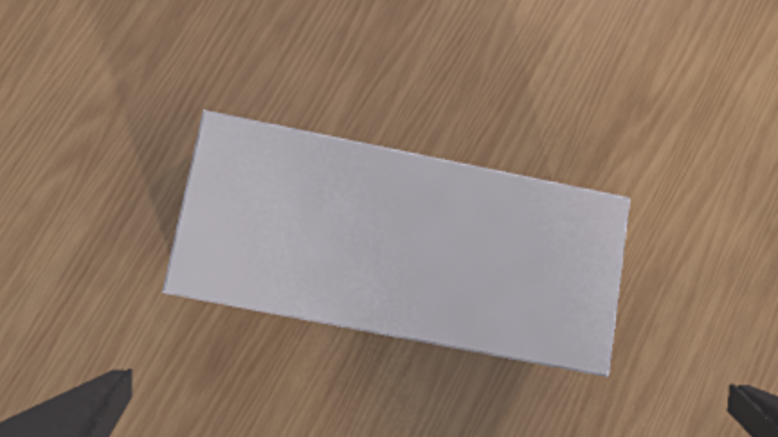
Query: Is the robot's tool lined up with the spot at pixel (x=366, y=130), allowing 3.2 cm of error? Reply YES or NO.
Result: YES
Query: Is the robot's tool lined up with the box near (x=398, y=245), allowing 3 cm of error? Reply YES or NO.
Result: YES
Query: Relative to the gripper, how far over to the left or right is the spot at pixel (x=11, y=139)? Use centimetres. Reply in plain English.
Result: Seen from the wrist camera, the spot at pixel (x=11, y=139) is offset from the fingertips by 14.2 cm to the left.
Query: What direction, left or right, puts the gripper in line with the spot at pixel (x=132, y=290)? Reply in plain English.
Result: To line up with the spot at pixel (x=132, y=290), the gripper must shift left.
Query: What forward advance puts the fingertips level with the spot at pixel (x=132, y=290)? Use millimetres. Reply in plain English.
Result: Counting only the direction the gripper points, the spot at pixel (x=132, y=290) is ahead of the jaw tips by 170 mm.
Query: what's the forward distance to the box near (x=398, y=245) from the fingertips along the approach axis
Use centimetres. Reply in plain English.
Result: In the gripper's forward direction, the gap from the tips to the box near (x=398, y=245) measures 12.6 cm.
